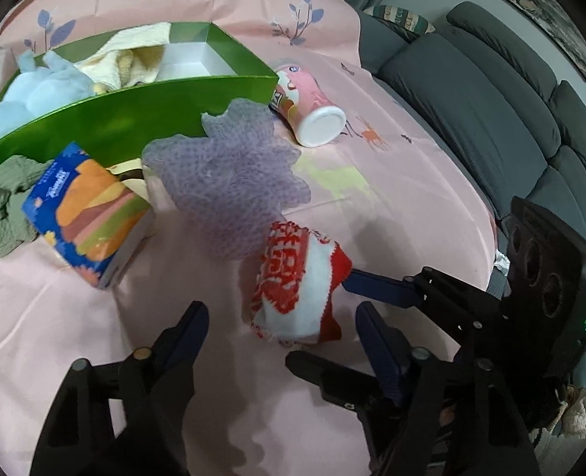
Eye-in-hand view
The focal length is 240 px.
[request] Find the depth of the pink tablecloth at pixel (383, 205). (in centimetres) Answer in a sentence.
[reply] The pink tablecloth at pixel (383, 205) sits 24.1 cm from the camera.
[request] How much distance separates the camera from the tissue pack at pixel (87, 218)? (in centimetres) Answer in a sentence.
[reply] Along the camera's viewing axis, the tissue pack at pixel (87, 218) is 8.4 cm out.
[request] How far is the pink canister at pixel (307, 107) from where the picture was taken? (in centimetres) Answer in a sentence.
[reply] The distance from the camera to the pink canister at pixel (307, 107) is 20.9 cm.
[request] Checking: how far is the green box at pixel (128, 114) from my camera right now? (in centimetres) Answer in a sentence.
[reply] The image puts the green box at pixel (128, 114) at a depth of 11.7 cm.
